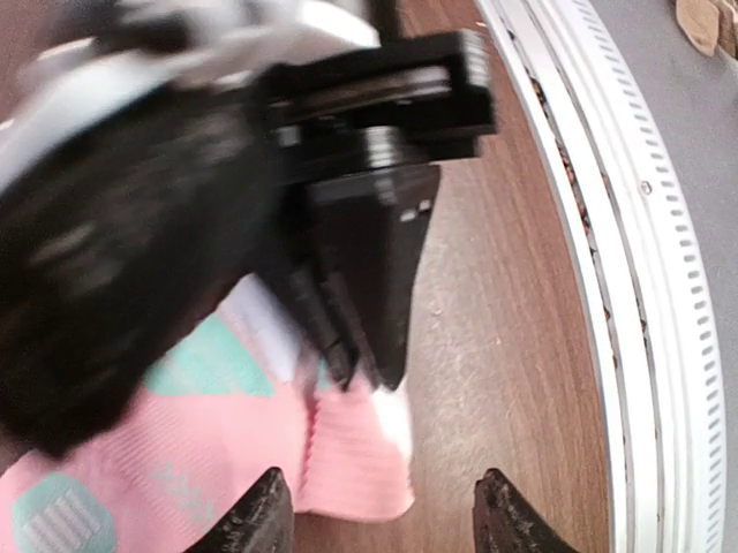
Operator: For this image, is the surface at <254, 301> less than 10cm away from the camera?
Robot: Nope
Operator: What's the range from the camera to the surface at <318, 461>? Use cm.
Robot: Estimated at 13.7cm.
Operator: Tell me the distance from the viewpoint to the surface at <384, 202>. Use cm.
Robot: Estimated at 8.5cm.
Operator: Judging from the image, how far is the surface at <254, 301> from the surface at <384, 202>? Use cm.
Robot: It's about 7.8cm.
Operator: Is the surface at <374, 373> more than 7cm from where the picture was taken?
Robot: Yep
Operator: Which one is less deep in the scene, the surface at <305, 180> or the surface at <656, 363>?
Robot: The surface at <305, 180>, by the look of it.
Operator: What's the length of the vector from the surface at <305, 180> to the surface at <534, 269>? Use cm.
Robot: Roughly 14.0cm in a straight line.
